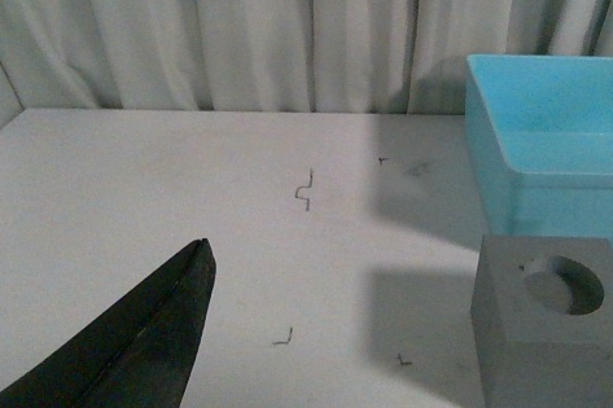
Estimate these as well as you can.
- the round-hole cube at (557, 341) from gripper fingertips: 9.2 in.
